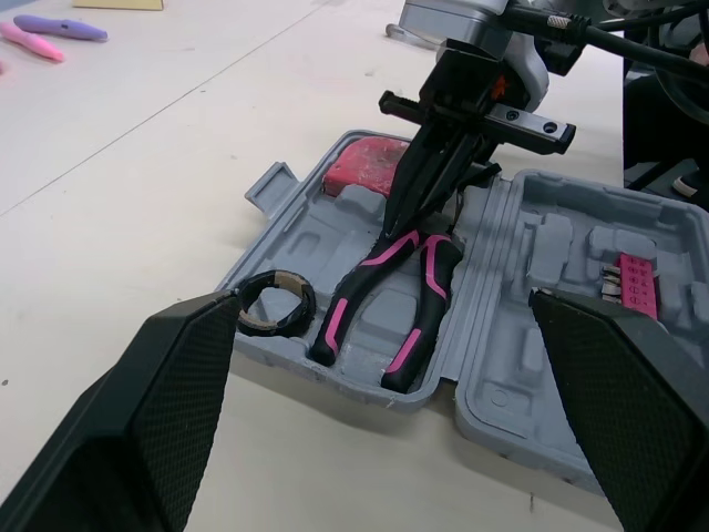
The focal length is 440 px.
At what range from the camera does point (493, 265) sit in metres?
0.24

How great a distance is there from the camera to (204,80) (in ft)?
1.47

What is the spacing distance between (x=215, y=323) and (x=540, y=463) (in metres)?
0.15

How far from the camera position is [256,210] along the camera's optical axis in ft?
1.00

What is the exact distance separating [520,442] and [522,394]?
3.1 cm

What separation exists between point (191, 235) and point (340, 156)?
0.377 feet

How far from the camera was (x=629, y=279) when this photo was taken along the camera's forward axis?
0.762ft

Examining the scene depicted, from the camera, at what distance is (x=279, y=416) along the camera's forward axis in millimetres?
200

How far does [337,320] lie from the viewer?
210 millimetres

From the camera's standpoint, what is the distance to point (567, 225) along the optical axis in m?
0.26

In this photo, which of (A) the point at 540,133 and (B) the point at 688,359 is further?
(A) the point at 540,133

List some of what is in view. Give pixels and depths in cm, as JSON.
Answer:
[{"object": "red tape measure", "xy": [365, 163], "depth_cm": 30.1}]

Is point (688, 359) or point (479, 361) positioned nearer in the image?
point (688, 359)

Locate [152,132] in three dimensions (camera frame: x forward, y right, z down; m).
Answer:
(0.377, -0.172, -0.114)

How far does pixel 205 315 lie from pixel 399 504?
13.5 centimetres

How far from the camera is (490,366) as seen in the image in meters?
0.20

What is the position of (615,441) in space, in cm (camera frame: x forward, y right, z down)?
(7.0, 4.3, 2.9)

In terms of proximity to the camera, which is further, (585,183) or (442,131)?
(585,183)
